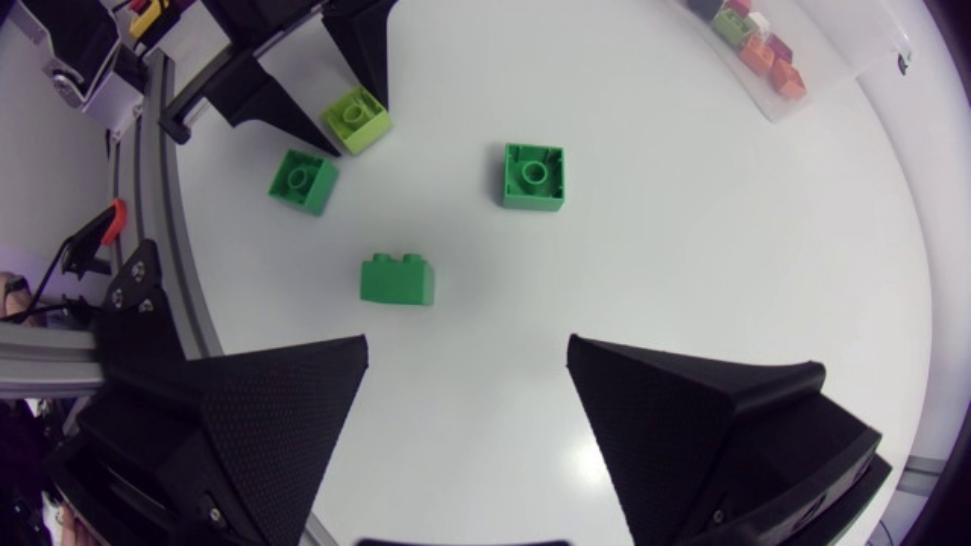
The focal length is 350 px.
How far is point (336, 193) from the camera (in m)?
0.203
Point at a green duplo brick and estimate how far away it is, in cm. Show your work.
Pixel: (396, 281)
Edge pixels: (396, 304), (398, 261)
Apparent size = √((398 − 396)² + (304 − 261)²) = 43 px
Physical size ≈ 2.0 cm
Distance = focal length × physical size ÷ apparent size = 350 × 2.0 ÷ 43 = 16.3 cm
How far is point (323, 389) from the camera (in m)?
0.076
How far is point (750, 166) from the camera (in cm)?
19.5
